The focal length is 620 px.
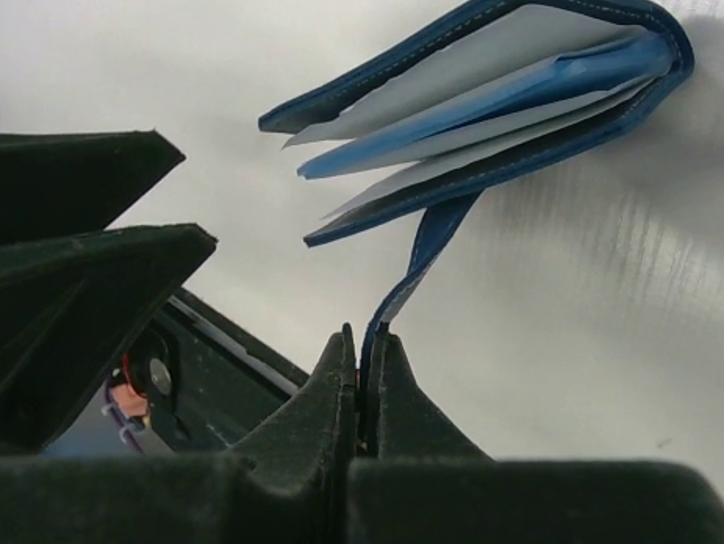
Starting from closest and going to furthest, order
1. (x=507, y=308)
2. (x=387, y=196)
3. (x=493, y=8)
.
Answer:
(x=493, y=8)
(x=387, y=196)
(x=507, y=308)

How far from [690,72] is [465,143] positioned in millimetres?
75

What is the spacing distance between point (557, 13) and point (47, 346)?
15.9 centimetres

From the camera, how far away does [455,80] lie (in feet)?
0.47

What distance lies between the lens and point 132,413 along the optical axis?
1.791 ft

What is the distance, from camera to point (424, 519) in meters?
0.03

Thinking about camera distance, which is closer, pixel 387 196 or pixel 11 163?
pixel 387 196

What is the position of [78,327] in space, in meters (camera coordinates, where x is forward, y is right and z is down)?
(0.179, -0.081, 0.016)

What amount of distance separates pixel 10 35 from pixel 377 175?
17.12 inches

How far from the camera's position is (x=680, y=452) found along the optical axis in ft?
0.65

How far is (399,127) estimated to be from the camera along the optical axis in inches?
6.02

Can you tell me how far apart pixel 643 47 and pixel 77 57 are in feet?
1.40

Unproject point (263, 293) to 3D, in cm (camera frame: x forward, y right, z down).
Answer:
(35.3, -5.6, 1.2)

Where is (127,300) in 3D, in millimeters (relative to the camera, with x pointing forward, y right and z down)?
(183, -68, 8)

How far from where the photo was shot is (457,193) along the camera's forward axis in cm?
14.7

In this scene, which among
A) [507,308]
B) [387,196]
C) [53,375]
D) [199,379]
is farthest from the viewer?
[199,379]

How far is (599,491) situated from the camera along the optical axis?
0.106 feet

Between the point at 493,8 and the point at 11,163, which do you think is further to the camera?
the point at 11,163

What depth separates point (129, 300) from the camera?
18.3 centimetres

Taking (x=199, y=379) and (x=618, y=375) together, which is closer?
(x=618, y=375)

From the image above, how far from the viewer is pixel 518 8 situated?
0.13 m

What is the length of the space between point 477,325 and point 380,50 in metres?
0.12

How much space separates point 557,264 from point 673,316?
4.2 cm
